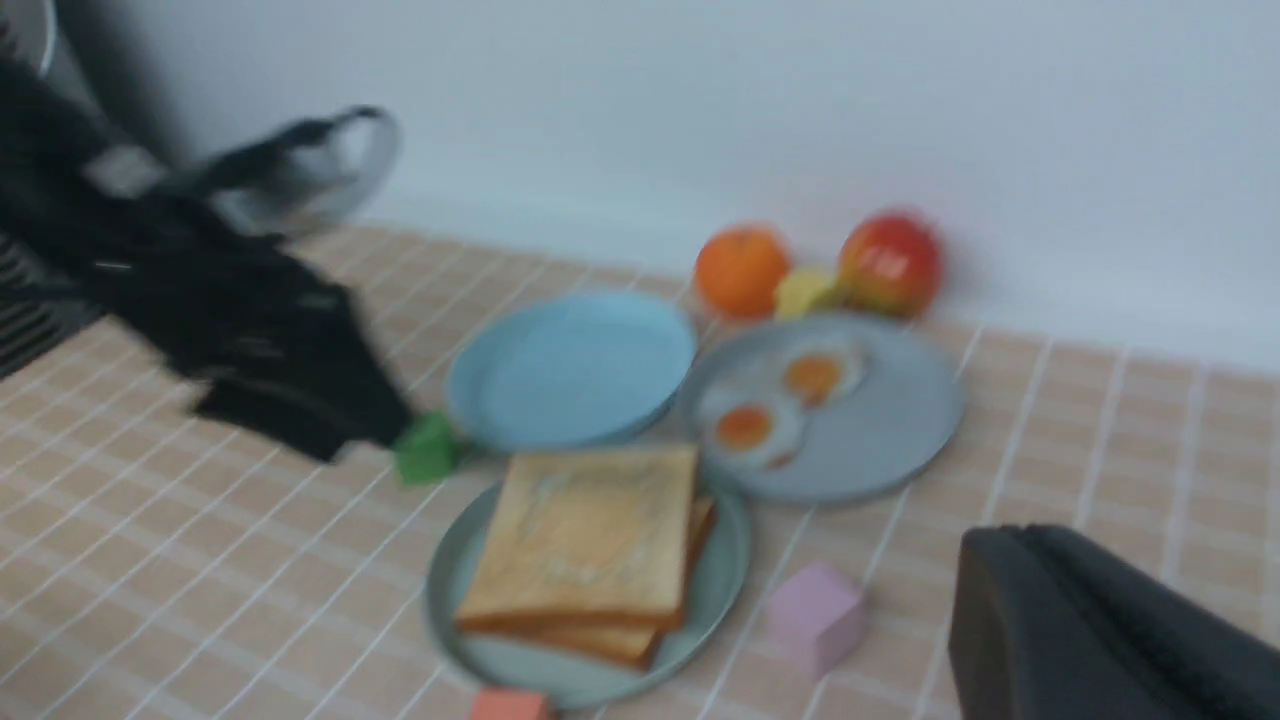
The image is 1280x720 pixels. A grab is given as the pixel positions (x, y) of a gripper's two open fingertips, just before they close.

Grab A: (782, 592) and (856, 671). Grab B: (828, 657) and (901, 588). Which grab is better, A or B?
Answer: A

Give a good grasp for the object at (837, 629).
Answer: [[756, 589], [848, 701]]

